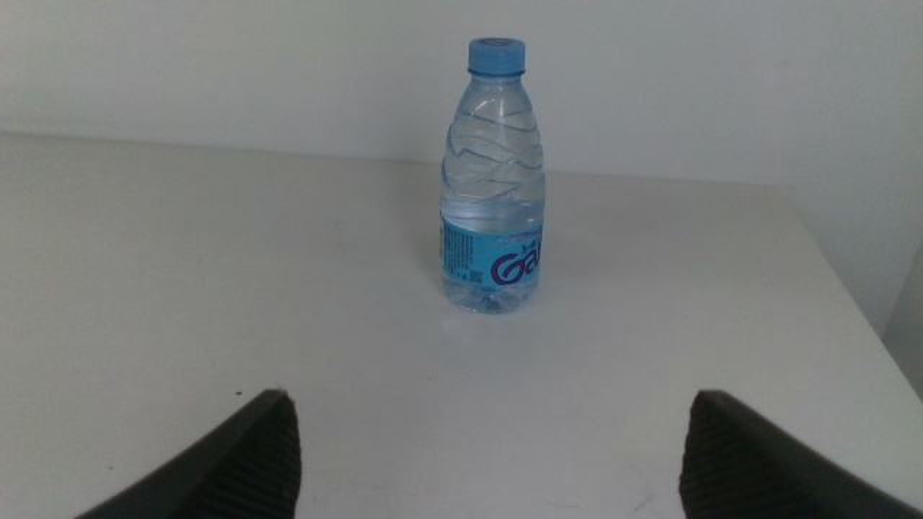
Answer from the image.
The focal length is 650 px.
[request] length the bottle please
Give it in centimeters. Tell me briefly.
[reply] The estimated length of the bottle is 16.8 cm.
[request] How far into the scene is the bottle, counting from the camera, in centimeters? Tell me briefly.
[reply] The distance from the camera to the bottle is 38.2 cm.
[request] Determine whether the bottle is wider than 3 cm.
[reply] Yes.
